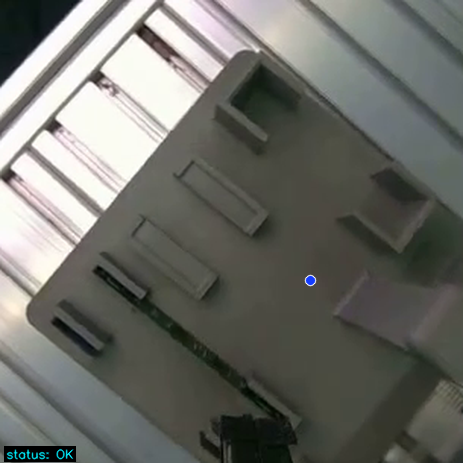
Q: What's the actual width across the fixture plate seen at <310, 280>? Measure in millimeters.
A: approx. 217mm
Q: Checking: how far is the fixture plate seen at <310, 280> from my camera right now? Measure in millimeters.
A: approx. 353mm
